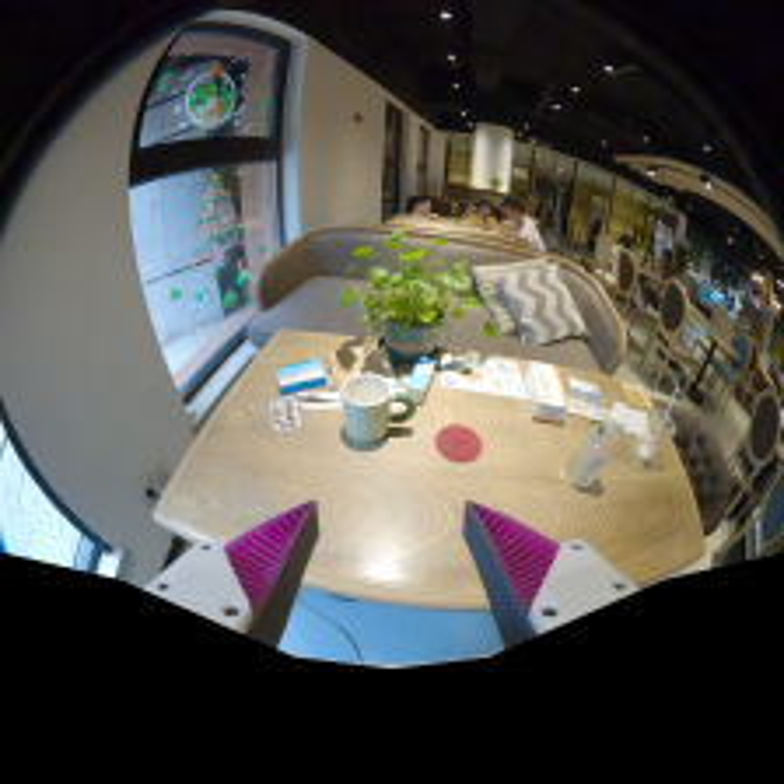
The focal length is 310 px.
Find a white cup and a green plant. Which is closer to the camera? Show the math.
White cup: pixel (372, 407), depth ~ 49.0 cm
Green plant: pixel (414, 288), depth ~ 61.5 cm
Comparison: 49.0 < 61.5
Closer: white cup
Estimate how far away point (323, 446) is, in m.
0.536
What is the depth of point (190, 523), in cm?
38.3
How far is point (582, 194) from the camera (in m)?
4.168
